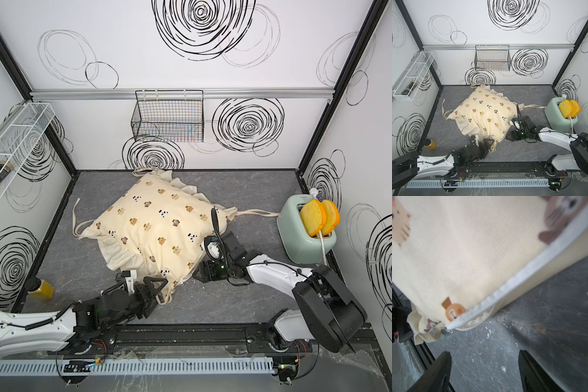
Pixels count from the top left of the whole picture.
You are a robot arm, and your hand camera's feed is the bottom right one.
gripper aim correction toward the pillowcase at x=458, y=255 (m):
0.020 to the left; 0.076 up
viewer distance to the pillowcase at x=458, y=255 (m):
0.079
